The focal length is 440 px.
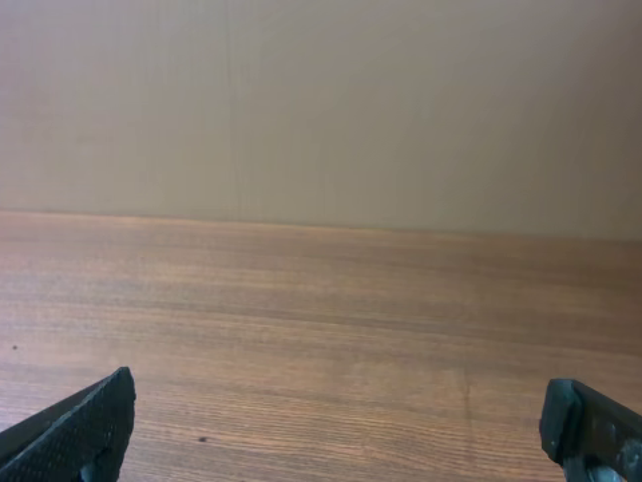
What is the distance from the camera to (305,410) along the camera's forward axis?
0.331 meters

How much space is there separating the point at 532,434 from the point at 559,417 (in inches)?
10.13

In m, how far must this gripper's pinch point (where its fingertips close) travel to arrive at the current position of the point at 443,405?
0.269

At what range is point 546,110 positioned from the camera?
52.8cm

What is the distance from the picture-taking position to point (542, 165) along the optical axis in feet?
1.831

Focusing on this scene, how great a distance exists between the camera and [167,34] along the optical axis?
563 mm

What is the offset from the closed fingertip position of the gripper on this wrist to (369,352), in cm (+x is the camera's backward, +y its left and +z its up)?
(-29.4, -3.9, -6.6)

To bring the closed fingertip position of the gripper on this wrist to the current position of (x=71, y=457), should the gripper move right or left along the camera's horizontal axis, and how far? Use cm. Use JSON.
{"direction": "left", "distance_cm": 4.8}

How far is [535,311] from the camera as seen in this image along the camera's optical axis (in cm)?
43.7

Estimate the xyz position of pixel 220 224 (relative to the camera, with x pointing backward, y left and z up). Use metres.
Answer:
(-0.651, 0.148, 0.025)

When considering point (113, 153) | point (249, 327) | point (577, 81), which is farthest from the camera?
point (113, 153)

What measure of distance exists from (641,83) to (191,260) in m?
0.589

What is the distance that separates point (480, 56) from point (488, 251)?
0.796ft

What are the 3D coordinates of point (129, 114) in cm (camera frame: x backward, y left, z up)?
(-61.9, 26.7, 17.7)

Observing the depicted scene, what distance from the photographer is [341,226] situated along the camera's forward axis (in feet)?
2.095

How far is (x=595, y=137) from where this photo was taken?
53.1cm

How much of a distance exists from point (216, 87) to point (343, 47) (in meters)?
0.177

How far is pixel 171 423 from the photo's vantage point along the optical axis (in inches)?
12.73

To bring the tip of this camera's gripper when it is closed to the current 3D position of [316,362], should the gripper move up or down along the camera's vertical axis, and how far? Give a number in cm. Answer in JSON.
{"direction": "down", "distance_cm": 7.1}

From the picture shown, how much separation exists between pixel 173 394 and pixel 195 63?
42.1 cm

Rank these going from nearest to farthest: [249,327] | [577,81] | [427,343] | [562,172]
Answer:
[427,343] → [249,327] → [577,81] → [562,172]

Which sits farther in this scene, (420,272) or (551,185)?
(551,185)

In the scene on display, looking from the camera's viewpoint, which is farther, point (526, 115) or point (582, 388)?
point (526, 115)

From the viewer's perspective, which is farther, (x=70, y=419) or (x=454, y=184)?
(x=454, y=184)

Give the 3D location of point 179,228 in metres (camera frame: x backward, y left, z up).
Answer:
(-0.644, 0.204, 0.019)

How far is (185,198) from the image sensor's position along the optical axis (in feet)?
2.175

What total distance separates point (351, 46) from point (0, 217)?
59.2cm
